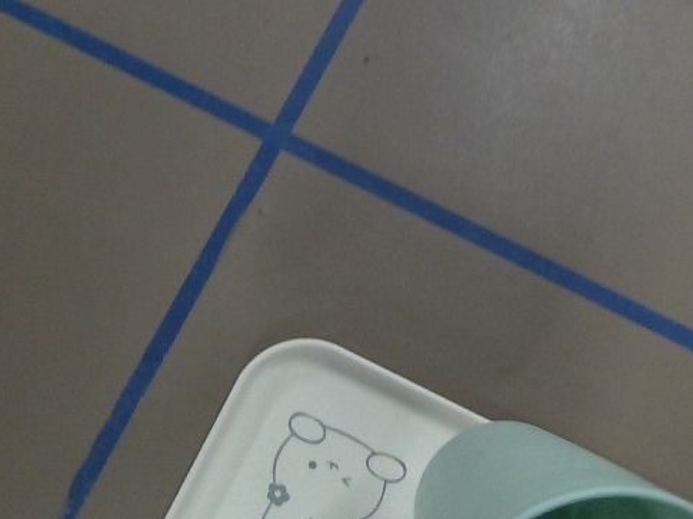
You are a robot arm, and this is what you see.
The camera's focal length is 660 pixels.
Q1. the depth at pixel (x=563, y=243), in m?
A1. around 0.308 m

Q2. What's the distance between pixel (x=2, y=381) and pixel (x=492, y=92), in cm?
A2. around 26.2 cm

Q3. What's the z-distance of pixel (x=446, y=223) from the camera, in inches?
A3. around 12.1 in

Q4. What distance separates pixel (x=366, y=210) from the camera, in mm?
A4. around 308 mm

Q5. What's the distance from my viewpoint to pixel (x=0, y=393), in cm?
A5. around 30.0 cm

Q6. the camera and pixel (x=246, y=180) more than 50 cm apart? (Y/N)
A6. N

